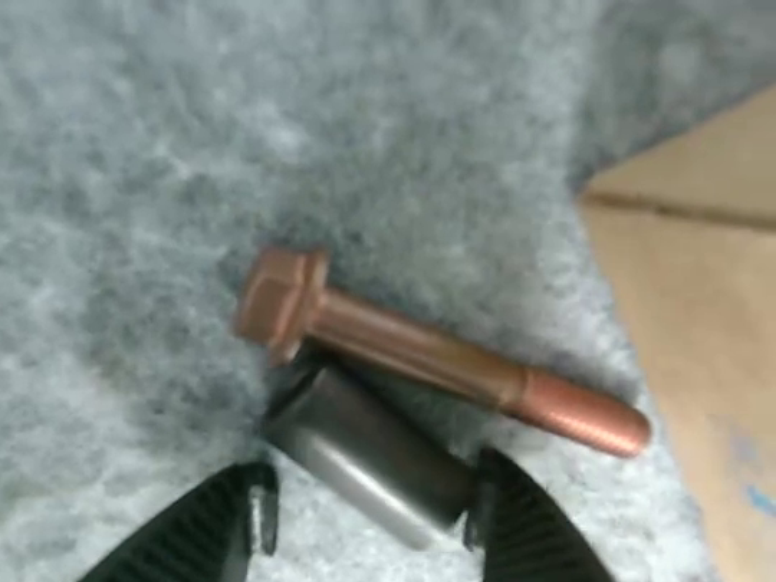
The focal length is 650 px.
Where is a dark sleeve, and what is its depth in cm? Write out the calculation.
Location: (367, 457)
Edges: (285, 392), (459, 520)
Span in the image = √((459 - 285)² + (520 - 392)²) = 216 px
Physical span ≈ 3.3 cm
Distance from the camera = focal length × physical span / span in the image = 650 × 3.3 / 216 = 9.9 cm
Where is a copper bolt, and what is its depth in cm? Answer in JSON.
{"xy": [431, 357], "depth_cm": 9.5}
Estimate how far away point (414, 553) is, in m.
0.11
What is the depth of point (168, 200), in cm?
9.2
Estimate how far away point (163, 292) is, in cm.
9.6
